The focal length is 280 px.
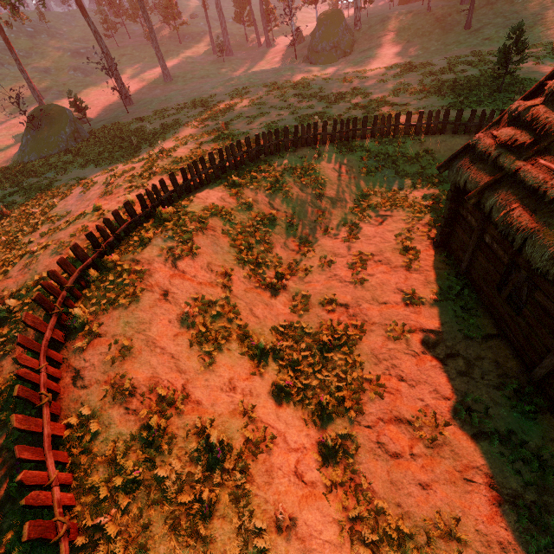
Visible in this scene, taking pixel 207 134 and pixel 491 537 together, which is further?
pixel 207 134

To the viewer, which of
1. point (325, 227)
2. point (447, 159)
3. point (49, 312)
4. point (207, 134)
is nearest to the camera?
point (49, 312)

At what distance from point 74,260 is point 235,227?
5.94 m

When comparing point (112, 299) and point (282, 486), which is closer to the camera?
point (282, 486)

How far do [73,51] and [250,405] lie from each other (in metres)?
78.5

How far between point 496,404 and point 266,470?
19.6ft

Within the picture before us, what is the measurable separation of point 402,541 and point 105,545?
5.62 m

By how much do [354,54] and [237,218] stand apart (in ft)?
122

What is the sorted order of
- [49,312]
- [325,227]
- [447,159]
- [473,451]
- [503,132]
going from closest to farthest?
[473,451] → [49,312] → [503,132] → [447,159] → [325,227]

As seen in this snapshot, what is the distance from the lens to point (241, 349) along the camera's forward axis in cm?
861

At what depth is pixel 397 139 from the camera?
16.5m

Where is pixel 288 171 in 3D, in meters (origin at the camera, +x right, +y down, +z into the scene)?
(0.63, -5.69, 14.98)

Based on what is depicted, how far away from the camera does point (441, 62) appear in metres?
26.7

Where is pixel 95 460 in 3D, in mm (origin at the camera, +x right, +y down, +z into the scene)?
(-3695, 3731, 5645)

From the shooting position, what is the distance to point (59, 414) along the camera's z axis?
20.8ft

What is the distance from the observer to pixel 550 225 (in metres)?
6.09

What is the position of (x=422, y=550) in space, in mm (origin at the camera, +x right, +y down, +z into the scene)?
(2855, 5363, 5422)

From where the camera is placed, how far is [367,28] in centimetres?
3797

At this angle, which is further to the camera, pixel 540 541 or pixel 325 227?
pixel 325 227

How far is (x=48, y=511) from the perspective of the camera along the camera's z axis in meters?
5.23

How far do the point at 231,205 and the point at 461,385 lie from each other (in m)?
10.8

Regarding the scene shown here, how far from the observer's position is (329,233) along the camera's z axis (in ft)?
43.6

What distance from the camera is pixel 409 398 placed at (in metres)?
7.48
